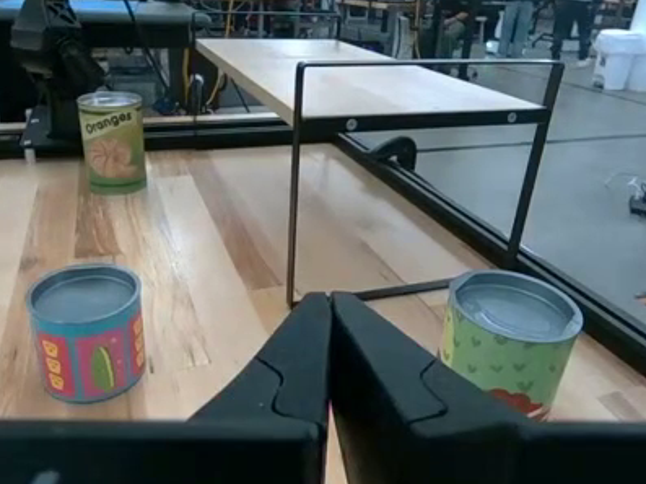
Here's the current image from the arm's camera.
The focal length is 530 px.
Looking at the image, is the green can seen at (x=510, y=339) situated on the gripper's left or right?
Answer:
right
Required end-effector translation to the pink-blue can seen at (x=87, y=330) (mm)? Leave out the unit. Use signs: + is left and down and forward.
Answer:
(+117, +100, +153)
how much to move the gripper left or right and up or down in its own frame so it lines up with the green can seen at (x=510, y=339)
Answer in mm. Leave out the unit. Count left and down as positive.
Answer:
(-99, +84)
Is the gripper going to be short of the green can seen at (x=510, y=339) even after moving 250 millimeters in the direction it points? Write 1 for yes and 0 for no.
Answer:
0
